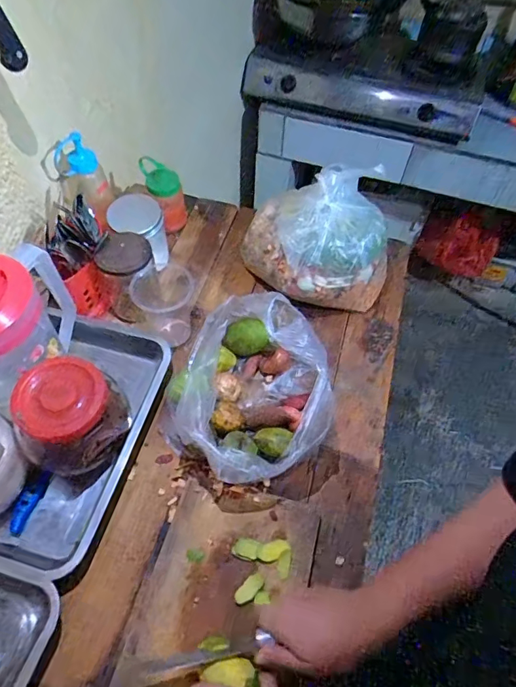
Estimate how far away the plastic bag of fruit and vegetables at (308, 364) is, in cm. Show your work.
Endpoints: (248, 294), (248, 483)
Real size ~ 25.6 cm
Size in the image = 483 - 294 = 189 px
Focal length ~ 460 px
Depth = focal length * real size / size in the image = 460 * 25.6 / 189 = 62.3 cm
